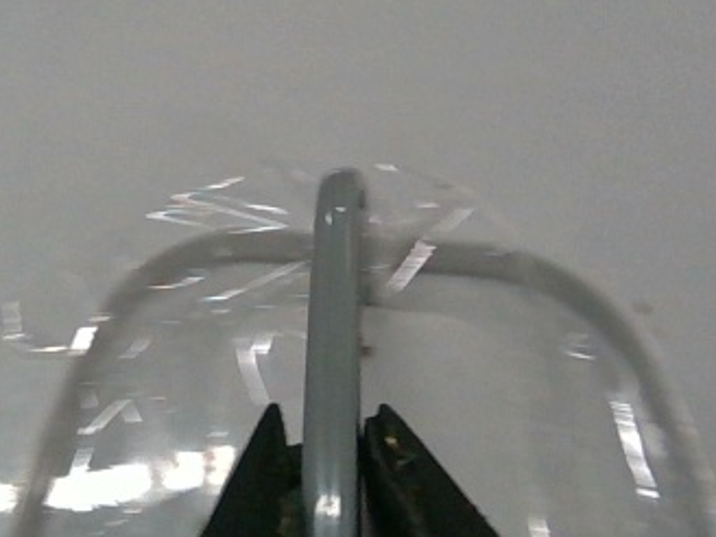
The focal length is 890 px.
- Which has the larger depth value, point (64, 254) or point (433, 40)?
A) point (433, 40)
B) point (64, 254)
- A) point (433, 40)
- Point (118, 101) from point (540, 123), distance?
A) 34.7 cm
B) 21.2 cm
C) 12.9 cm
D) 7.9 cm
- D) 7.9 cm
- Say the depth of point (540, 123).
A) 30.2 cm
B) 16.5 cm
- B) 16.5 cm
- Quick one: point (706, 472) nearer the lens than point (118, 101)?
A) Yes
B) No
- A) Yes
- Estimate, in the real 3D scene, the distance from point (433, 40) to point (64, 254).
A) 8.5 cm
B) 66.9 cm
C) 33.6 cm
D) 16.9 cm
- A) 8.5 cm
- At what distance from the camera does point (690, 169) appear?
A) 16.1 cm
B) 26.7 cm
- A) 16.1 cm
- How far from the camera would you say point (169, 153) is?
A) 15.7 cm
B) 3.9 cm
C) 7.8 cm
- A) 15.7 cm
